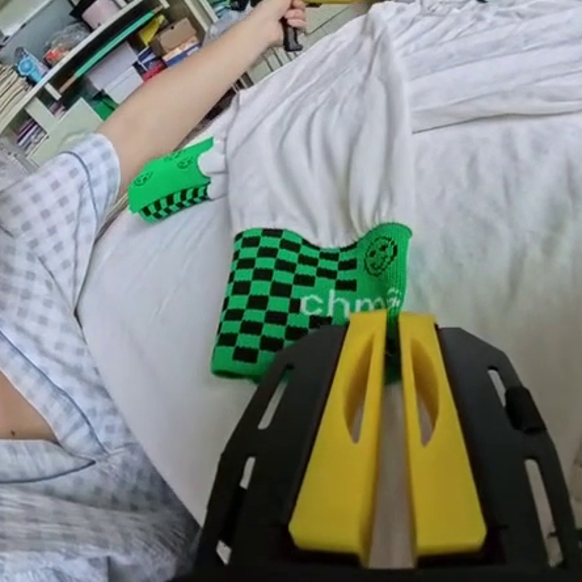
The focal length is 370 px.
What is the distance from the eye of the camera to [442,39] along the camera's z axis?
367 mm

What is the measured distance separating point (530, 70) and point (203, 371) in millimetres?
359

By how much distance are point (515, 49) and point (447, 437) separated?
38.9 centimetres

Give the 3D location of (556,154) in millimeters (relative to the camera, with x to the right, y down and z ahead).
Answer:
(163, -94, 187)

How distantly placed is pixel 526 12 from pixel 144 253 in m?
0.53

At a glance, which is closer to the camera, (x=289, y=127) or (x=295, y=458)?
(x=295, y=458)

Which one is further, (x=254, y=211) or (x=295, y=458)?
(x=254, y=211)

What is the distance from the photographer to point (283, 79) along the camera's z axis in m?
0.52

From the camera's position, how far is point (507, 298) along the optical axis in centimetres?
16.0

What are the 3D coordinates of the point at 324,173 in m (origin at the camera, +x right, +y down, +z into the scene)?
(0.024, -0.094, 0.291)

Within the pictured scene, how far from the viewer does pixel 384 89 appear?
0.33 metres

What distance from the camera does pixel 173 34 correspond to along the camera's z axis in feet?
6.19

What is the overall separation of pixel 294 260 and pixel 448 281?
0.322 ft

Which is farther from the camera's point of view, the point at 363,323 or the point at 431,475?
the point at 363,323

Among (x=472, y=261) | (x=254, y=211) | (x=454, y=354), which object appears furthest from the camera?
(x=254, y=211)

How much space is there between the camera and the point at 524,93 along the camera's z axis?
0.23m

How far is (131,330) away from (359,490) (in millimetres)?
322

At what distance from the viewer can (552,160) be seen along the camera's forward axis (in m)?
0.19

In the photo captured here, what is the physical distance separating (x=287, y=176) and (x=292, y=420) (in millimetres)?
259

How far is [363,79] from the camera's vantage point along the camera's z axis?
36.8 cm

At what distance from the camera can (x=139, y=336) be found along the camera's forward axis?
1.073 ft

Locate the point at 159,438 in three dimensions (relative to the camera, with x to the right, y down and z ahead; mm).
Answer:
(-100, 102, 254)

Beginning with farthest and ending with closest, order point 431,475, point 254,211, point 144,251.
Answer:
1. point 144,251
2. point 254,211
3. point 431,475
